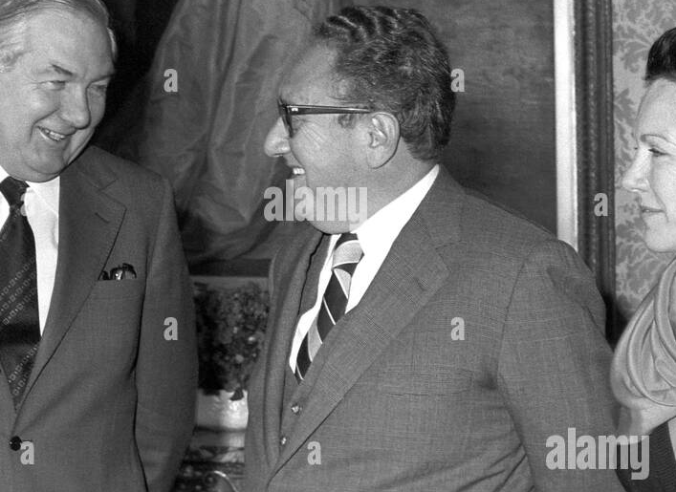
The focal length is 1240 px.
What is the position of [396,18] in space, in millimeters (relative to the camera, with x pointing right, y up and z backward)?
(100, 389, -2126)

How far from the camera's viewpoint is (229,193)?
4596 mm

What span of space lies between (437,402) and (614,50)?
251 cm

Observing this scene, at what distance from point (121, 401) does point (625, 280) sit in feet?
7.74

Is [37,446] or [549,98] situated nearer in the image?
[37,446]

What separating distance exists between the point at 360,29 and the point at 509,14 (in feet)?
7.44

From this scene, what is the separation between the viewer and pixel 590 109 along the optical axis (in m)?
4.23

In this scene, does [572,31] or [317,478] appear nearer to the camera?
[317,478]

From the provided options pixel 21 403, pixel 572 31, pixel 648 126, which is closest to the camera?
pixel 648 126

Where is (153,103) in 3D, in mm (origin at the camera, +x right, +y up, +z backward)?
(-691, 534, -4642)

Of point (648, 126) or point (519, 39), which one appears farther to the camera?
point (519, 39)

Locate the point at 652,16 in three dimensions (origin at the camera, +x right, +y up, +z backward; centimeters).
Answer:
(106, 77, -419)

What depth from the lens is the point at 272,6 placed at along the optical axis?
14.7ft

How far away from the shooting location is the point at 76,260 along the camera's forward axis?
2349 mm

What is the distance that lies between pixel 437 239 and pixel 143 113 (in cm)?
276

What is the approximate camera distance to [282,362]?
7.17 ft

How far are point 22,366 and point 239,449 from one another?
1926 millimetres

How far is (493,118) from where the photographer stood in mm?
4320

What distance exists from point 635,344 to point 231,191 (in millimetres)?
2750

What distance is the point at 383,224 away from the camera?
2144 mm

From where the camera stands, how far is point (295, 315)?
2229 mm

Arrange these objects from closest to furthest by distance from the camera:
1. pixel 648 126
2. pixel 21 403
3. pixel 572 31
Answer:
pixel 648 126 → pixel 21 403 → pixel 572 31

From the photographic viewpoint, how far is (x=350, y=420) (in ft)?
6.71
